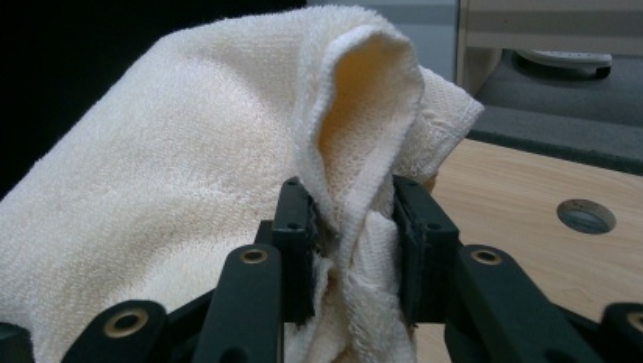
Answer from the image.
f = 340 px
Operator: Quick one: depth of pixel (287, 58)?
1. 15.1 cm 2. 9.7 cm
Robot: 2. 9.7 cm
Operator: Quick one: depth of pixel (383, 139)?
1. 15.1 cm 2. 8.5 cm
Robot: 2. 8.5 cm
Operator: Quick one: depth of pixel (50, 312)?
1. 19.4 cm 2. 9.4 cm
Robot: 2. 9.4 cm
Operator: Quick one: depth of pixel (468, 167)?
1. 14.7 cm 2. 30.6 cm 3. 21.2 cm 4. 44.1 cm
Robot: 4. 44.1 cm
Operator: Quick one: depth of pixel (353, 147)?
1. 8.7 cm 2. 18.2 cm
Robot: 1. 8.7 cm
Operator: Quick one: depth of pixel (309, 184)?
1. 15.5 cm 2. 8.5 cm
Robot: 2. 8.5 cm
